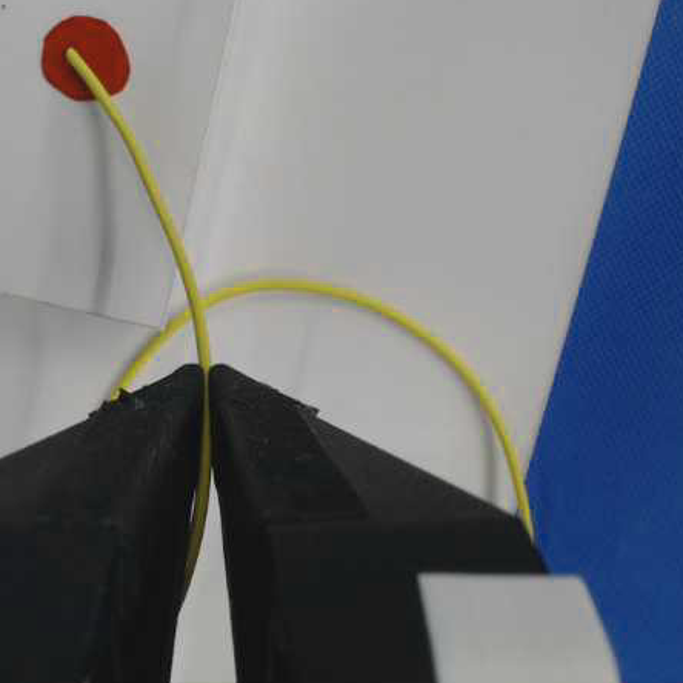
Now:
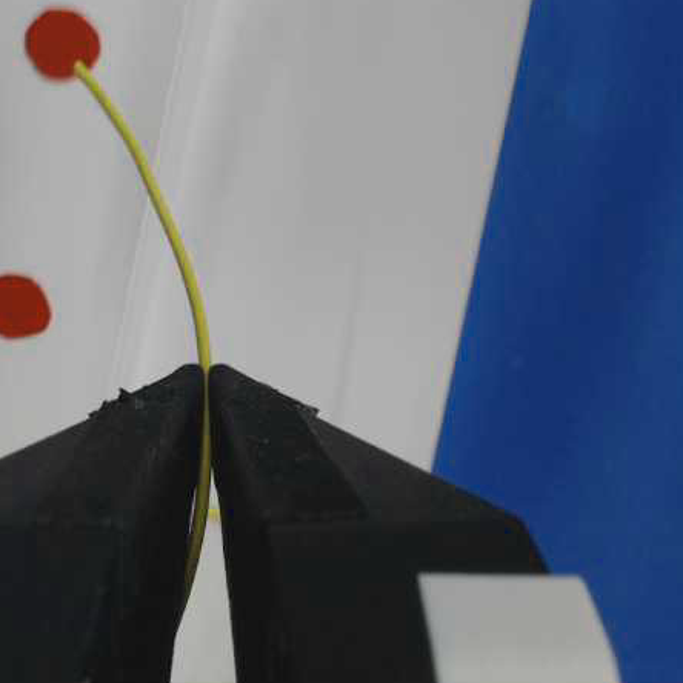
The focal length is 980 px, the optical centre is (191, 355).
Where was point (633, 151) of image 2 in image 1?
out of view
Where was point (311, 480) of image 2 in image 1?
on the gripper
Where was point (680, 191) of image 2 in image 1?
out of view
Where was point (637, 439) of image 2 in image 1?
out of view
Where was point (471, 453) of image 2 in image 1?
[618, 267]
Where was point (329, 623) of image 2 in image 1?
on the gripper
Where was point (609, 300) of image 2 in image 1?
out of view
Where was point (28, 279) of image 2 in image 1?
[102, 22]
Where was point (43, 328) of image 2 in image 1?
[120, 86]
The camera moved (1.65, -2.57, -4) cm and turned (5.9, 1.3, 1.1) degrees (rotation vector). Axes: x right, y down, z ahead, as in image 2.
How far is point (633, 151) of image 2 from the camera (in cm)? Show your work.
In image 1: out of view, so can't triangulate
Depth ≈ 26.1 cm
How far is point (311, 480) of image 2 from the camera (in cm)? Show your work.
In image 1: it moves with the camera, so can't triangulate
Depth ≈ 9.4 cm
